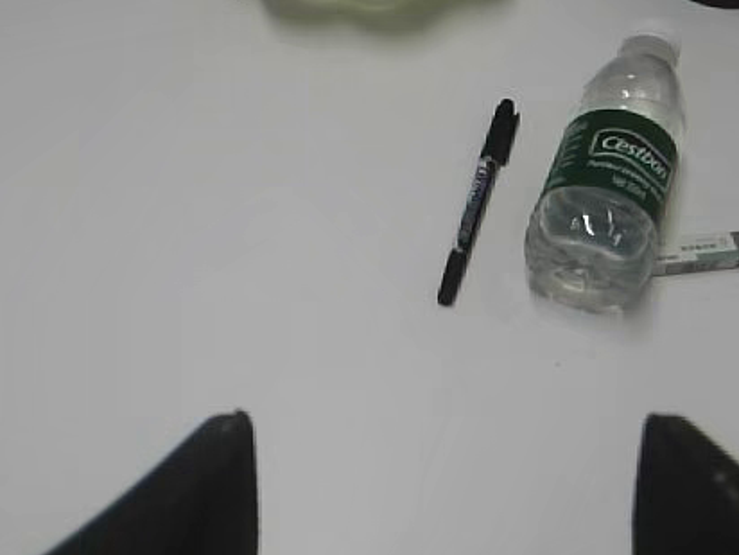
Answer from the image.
Operator: Under 60 cm from the camera, the point at (512,541)?
Options: Yes | No
Robot: Yes
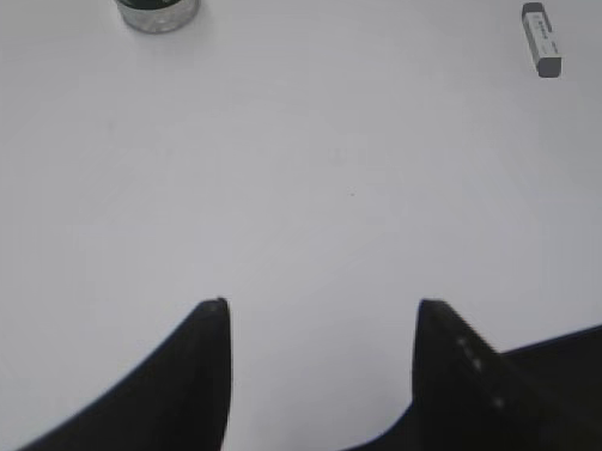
Operator: Under 20 cm from the camera, the point at (83,305)?
Options: Yes | No
Robot: No
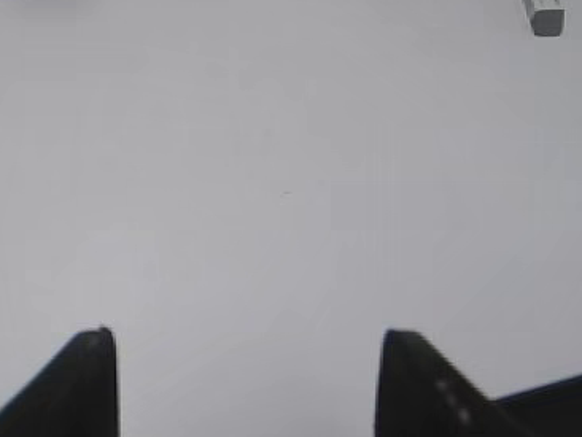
Operator: Under 90 cm from the camera, the point at (549,285)?
Options: No | Yes
Robot: Yes
